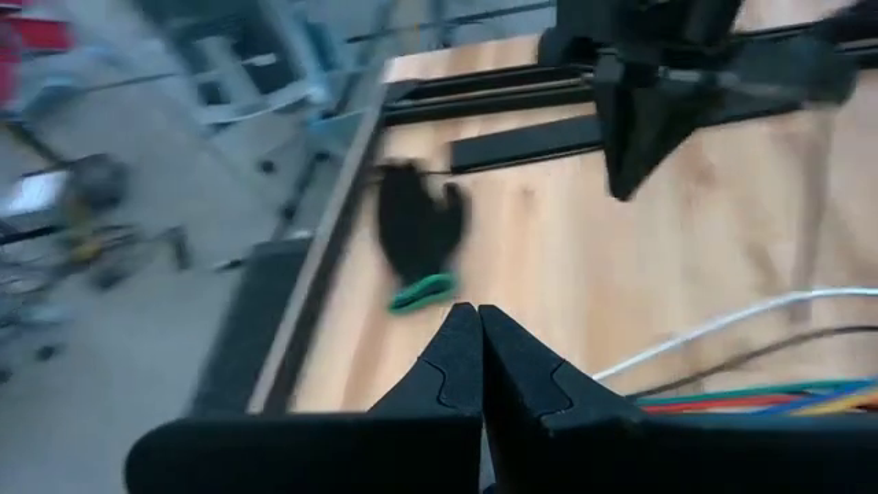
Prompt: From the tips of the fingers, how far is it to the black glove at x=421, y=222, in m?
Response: about 0.40 m

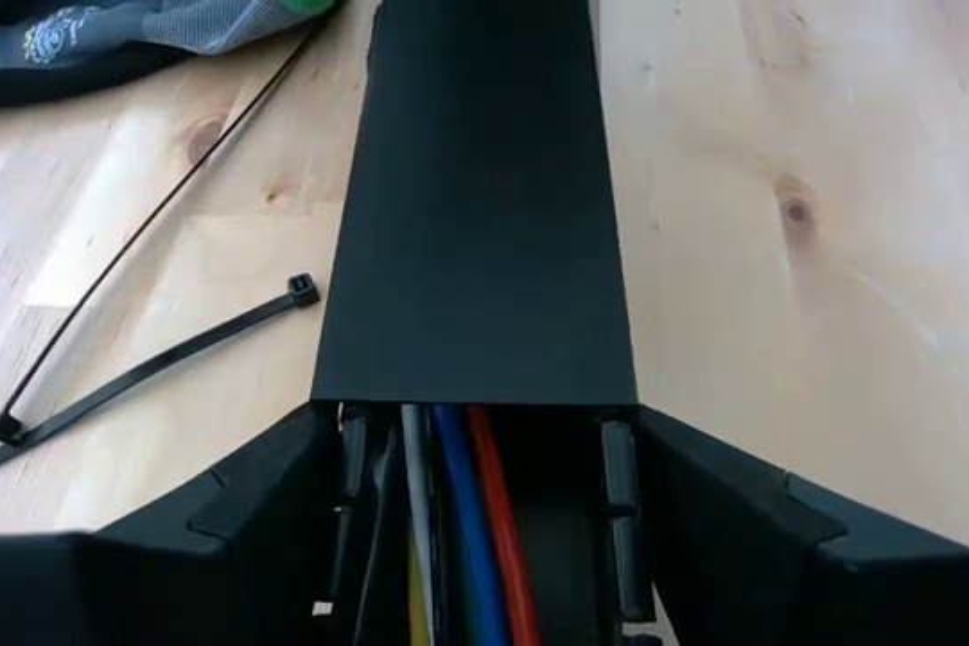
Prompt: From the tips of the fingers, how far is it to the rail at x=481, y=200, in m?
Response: about 0.04 m

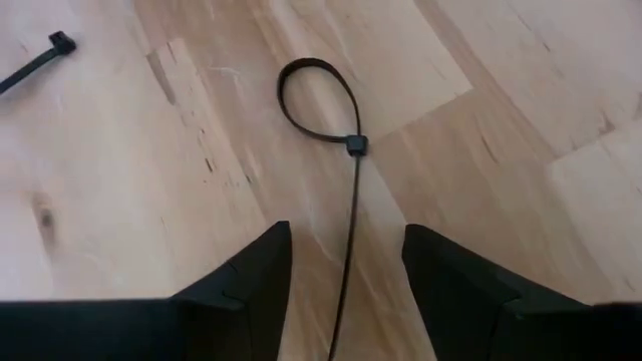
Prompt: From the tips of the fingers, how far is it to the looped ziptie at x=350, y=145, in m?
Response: about 0.03 m

